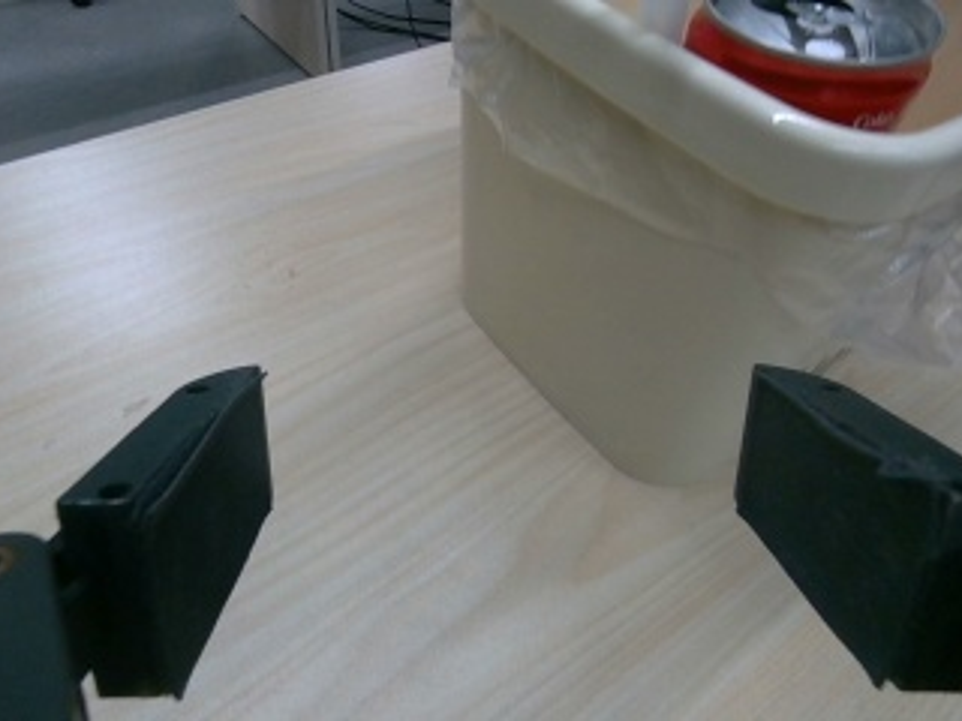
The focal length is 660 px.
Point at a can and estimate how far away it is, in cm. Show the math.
Pixel: (834, 52)
Edges: (723, 66), (930, 66)
Span in the image = 930 - 723 = 207 px
Real span ≈ 4.6 cm
Depth = focal length × real span / span in the image = 660 × 4.6 / 207 = 14.7 cm
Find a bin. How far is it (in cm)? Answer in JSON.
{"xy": [707, 232], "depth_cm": 16.0}
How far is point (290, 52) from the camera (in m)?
1.799
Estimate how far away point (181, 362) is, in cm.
27.2
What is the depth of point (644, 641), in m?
0.208
